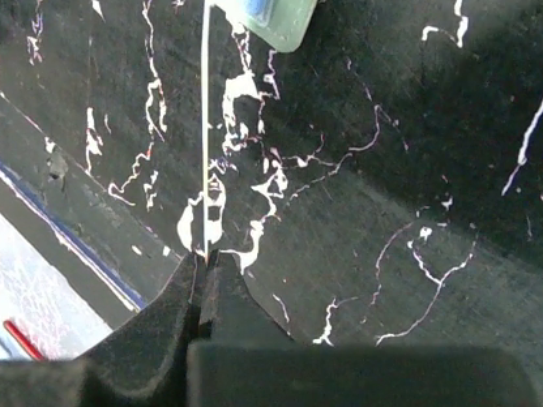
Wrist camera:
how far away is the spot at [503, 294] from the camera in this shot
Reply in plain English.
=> It's about 160 mm away.
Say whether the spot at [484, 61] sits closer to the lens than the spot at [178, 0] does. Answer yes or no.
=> Yes
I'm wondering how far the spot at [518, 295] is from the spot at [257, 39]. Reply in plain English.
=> 104 mm
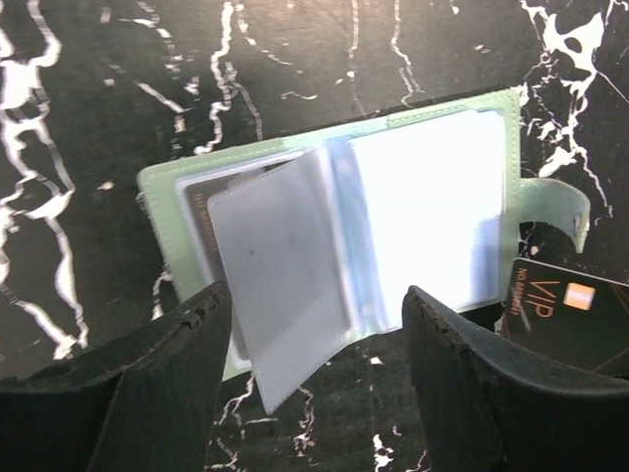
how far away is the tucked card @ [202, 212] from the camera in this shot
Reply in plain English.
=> It's about 178 mm away.
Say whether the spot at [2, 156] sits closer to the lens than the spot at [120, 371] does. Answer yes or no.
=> No
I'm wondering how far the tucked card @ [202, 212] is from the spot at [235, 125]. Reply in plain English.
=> 38 mm
